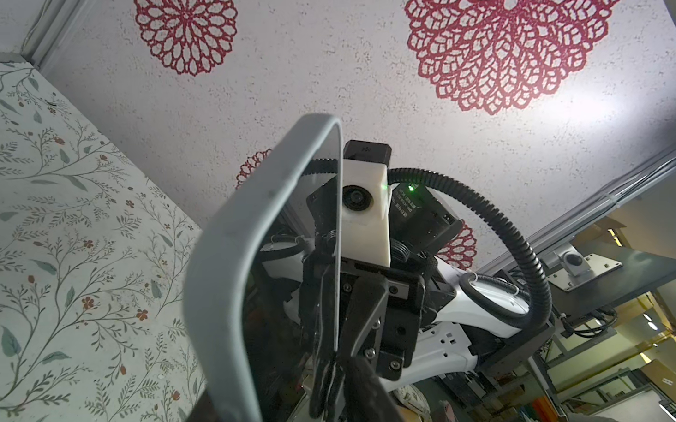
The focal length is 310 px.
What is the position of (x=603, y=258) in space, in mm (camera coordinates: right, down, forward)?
(583, 95, 792)

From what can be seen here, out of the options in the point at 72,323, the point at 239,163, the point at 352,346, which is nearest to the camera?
the point at 352,346

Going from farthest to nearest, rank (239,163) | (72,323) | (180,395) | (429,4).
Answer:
1. (239,163)
2. (429,4)
3. (180,395)
4. (72,323)

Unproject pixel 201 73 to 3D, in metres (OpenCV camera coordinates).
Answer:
(-0.291, -0.275, 0.614)

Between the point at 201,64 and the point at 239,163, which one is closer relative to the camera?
the point at 201,64

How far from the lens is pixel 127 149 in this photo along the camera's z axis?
25.90 inches

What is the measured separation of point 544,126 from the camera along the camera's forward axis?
71.7 cm

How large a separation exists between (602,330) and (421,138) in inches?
18.16

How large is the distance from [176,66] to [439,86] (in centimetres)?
55.0

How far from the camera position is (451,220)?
0.286 metres

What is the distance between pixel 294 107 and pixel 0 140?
0.493 meters

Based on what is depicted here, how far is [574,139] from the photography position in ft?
2.407

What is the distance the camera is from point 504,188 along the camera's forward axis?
766mm

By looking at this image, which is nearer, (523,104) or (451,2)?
(451,2)

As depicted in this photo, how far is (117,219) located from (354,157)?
1.600 ft

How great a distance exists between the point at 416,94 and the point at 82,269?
660 mm

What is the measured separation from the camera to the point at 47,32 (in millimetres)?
532

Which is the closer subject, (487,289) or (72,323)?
(72,323)

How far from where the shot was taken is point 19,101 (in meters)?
0.447

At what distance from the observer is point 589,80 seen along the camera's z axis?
0.689m

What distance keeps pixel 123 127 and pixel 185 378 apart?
20.83 inches

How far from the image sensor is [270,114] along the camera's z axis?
65.8 cm

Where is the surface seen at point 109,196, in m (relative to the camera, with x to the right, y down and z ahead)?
(-0.407, -0.024, 0.498)
